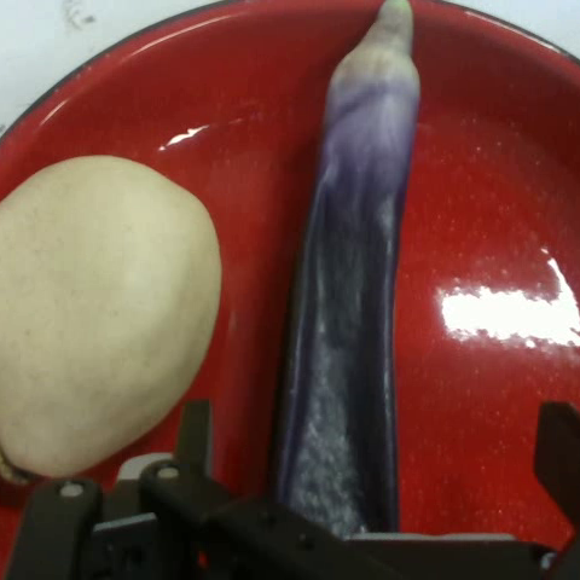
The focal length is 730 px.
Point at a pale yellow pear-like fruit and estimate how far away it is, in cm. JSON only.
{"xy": [85, 315], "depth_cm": 19.0}
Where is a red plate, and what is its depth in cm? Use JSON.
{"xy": [503, 218], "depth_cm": 25.4}
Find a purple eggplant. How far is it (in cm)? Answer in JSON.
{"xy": [358, 303], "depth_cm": 21.1}
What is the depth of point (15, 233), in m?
0.202
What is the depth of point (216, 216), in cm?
26.1
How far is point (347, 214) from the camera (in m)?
0.220
